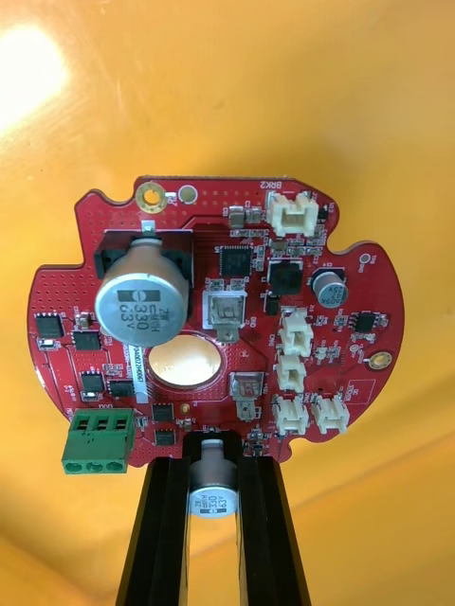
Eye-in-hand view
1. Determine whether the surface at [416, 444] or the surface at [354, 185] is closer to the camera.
surface at [354, 185]
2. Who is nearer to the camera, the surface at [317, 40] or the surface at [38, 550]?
surface at [317, 40]
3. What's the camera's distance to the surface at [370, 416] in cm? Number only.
17.6
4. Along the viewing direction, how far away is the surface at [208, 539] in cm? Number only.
20.0
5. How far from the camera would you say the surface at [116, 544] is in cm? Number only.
19.3
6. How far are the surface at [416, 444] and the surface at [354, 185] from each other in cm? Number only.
14.4
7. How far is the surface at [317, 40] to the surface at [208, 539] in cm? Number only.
22.9
